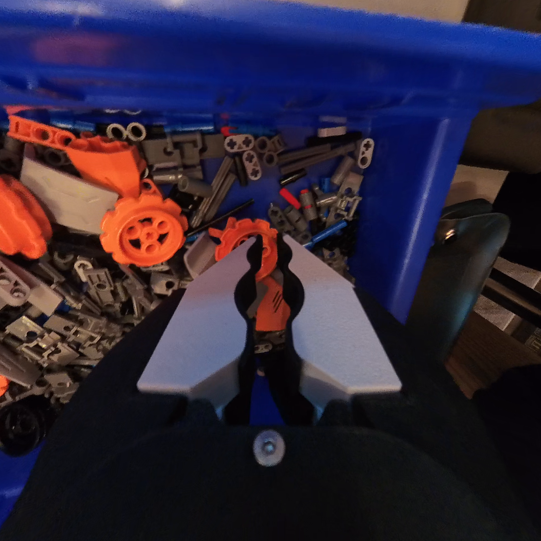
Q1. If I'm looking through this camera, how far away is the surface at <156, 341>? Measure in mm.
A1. 75

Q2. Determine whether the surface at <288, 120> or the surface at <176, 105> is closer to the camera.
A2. surface at <176, 105>

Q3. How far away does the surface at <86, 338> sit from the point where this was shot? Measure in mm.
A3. 157

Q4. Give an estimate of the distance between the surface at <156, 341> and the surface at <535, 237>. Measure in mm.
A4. 310

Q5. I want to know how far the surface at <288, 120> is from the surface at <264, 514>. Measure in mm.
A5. 136

